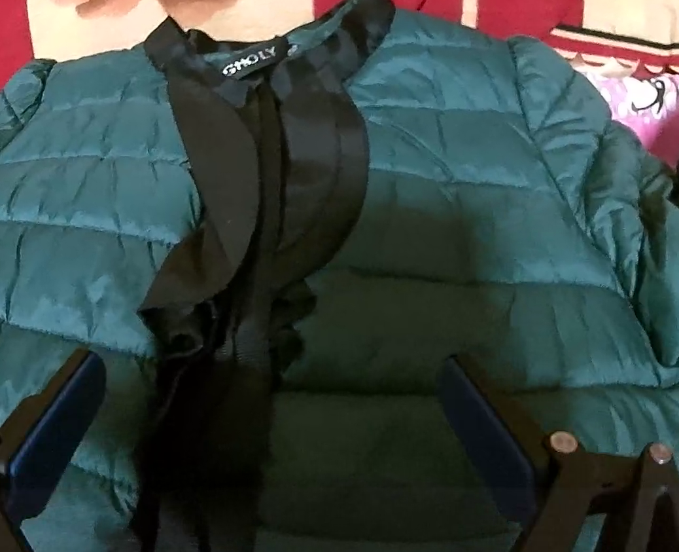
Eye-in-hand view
Prompt: I'm wondering how far the jacket at column 450, row 197 is from the collar label at column 253, row 67. In cm, please.
Response: 13.8 cm

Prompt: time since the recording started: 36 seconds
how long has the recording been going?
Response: 36 seconds

Prompt: Would you say the collar label at column 253, row 67 lies more than 50 cm from where the camera is?
Response: no

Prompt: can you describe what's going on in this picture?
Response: a teal quilted jacket with black trim down the front is laid out flat, with a dark label at its collar. two dark gripper fingers reach in from the lower part of the view, and the lower middle of the jacket is in shadow. behind it there's some red and cream patterned fabric, plus a bit of something pink at the right.

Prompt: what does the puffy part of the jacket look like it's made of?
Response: it looks like a slightly shiny, padded synthetic fabric, maybe nylon or polyester.

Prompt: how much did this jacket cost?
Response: can't tell from the photo

Prompt: How far off is point column 15, row 389 from point column 92, row 457 (cm)?
Response: 4.6 cm

Prompt: Nearer to camera: the jacket at column 450, row 197, or point column 270, row 313?
Response: point column 270, row 313

